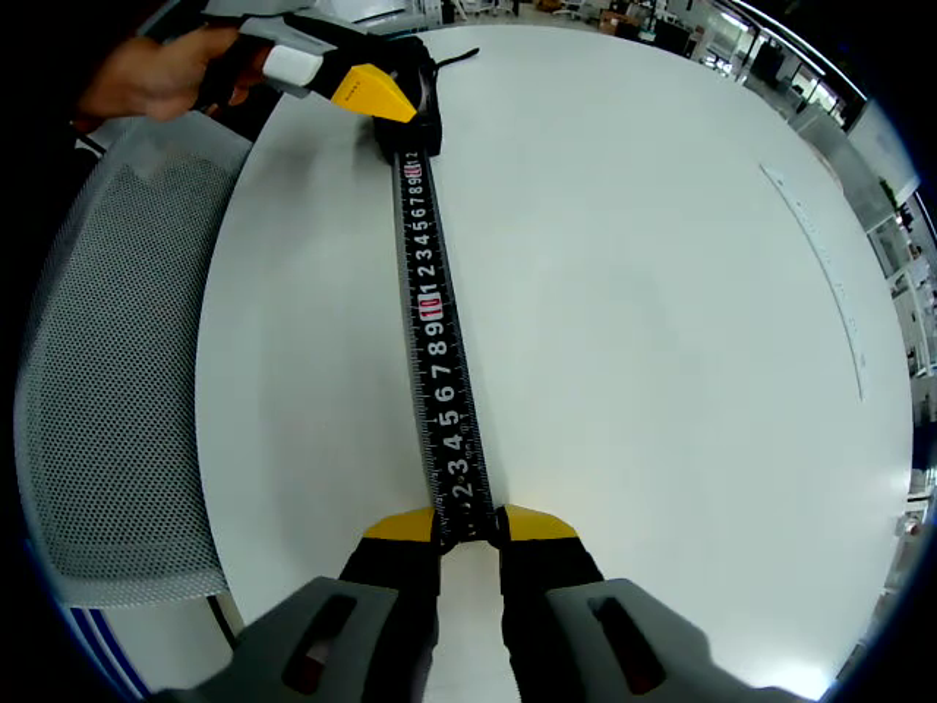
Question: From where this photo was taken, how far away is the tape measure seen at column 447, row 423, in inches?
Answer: 4.8 in.

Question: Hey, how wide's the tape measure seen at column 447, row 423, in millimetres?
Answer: 23 mm.

